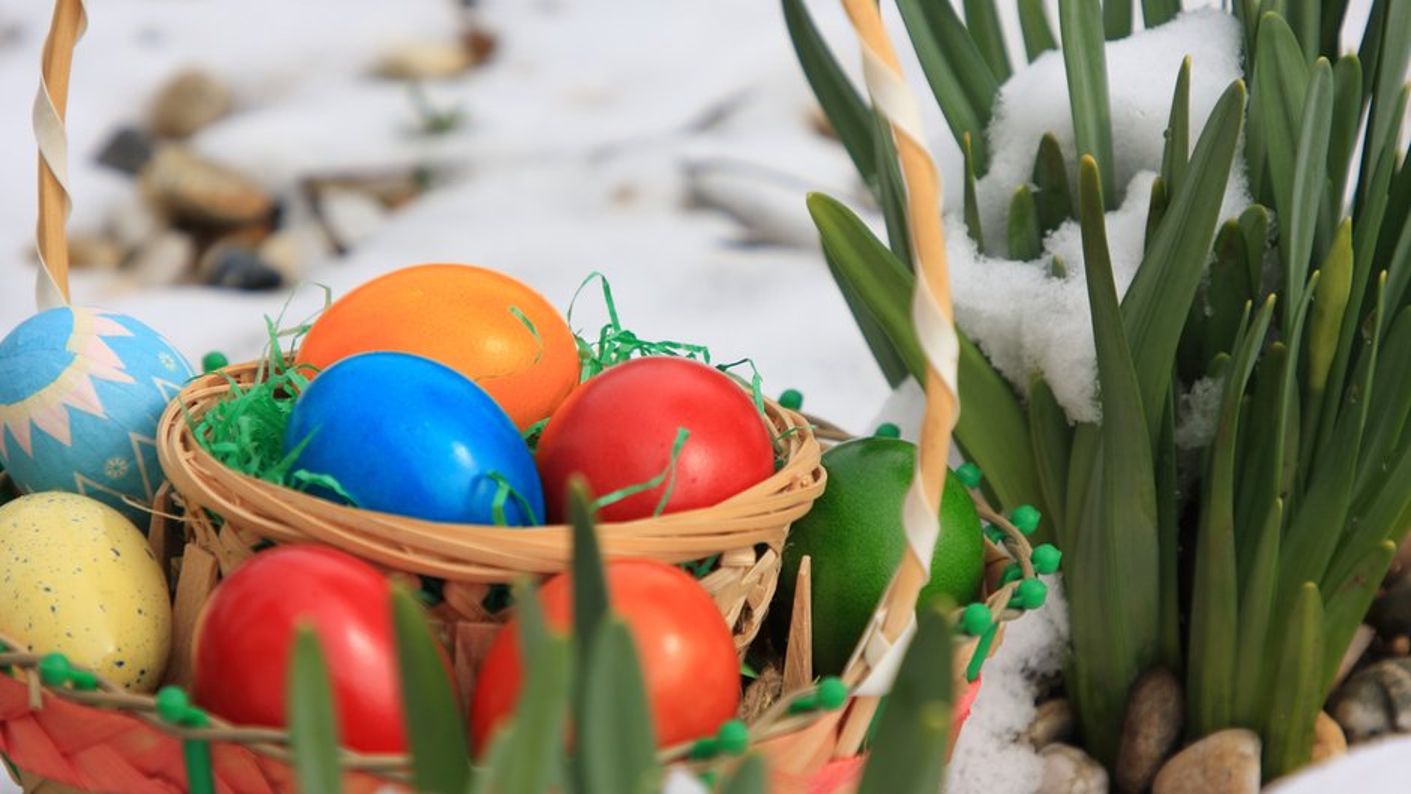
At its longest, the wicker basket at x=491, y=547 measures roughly twelve centimetres.
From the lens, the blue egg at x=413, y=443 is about forty-five centimetres away.
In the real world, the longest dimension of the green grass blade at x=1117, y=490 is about fourteen centimetres.
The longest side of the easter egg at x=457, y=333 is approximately six centimetres.
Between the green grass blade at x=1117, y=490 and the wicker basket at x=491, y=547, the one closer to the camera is the wicker basket.
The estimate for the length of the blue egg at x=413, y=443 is five centimetres.
